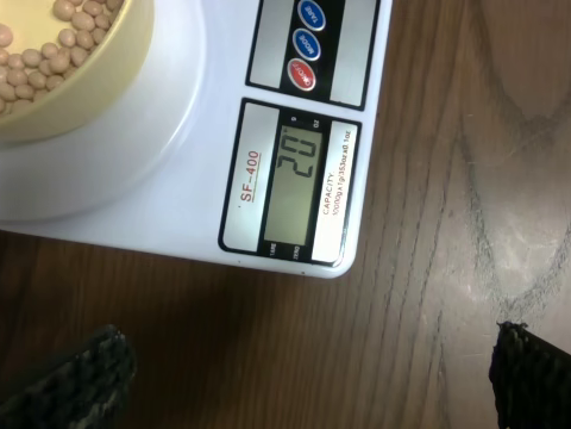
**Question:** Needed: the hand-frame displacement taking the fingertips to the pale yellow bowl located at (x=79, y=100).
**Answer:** 2.9 inches to the left, 2.0 inches up, 2.0 inches forward.

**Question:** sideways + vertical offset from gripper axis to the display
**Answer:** 0.3 inches to the left, 0.7 inches up.

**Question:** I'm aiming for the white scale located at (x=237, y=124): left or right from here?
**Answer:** Left.

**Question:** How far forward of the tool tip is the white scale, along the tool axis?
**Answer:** 3.9 inches.

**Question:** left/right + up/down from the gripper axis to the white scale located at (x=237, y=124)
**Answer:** 1.3 inches to the left, 1.3 inches up.

